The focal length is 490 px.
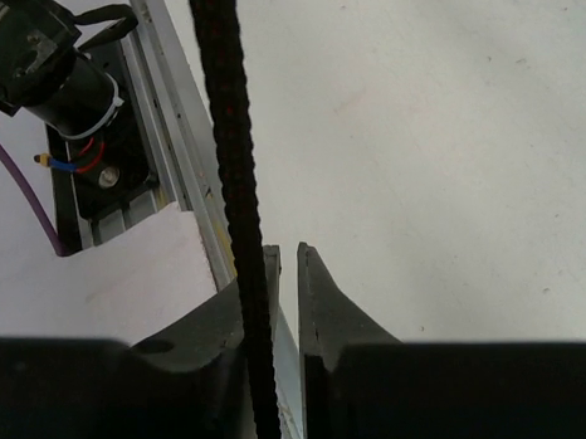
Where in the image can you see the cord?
(226,83)

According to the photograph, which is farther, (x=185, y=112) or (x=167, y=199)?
(x=185, y=112)

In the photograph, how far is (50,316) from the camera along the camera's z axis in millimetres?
376

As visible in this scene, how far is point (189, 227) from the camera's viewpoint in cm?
35.5

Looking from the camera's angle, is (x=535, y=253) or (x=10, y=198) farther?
(x=10, y=198)

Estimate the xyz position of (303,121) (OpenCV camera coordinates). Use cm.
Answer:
(0.8, -7.0, 34.9)

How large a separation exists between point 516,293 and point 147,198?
10.57 inches

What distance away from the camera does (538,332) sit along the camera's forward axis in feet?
0.793

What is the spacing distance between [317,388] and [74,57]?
1.288 ft

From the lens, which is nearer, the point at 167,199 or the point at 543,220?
the point at 543,220

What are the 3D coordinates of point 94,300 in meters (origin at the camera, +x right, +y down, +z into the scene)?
(-0.144, 0.059, 0.364)

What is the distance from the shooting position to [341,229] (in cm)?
30.6

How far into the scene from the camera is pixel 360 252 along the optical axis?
29.6cm

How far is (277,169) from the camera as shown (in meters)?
0.343

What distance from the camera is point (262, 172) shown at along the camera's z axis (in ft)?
1.138

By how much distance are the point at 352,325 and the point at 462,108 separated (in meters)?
0.253

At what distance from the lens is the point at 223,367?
0.067 m

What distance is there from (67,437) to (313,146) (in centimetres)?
31.4
